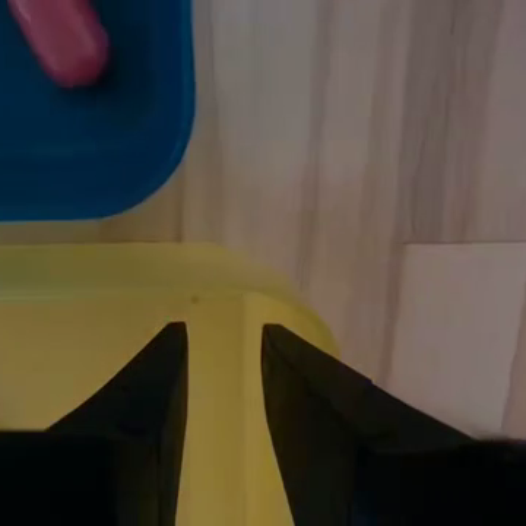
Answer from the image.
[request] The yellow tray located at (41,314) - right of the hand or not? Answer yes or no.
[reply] no
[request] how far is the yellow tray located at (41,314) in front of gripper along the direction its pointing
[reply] about 41 mm
